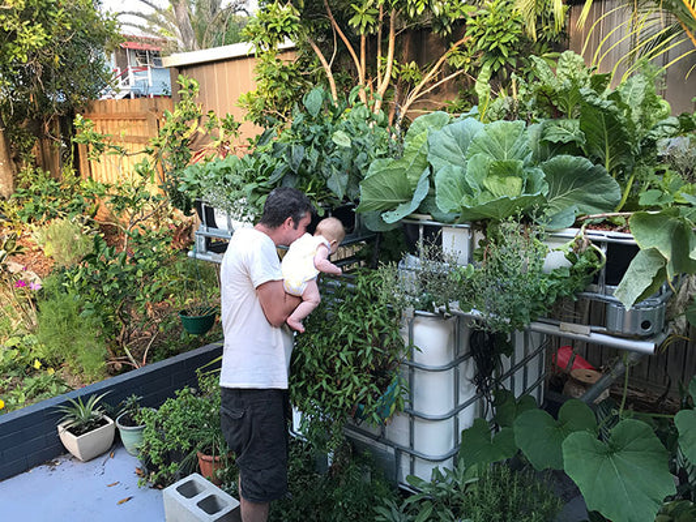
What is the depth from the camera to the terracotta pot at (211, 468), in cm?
275.0
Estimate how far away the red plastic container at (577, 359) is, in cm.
348.6
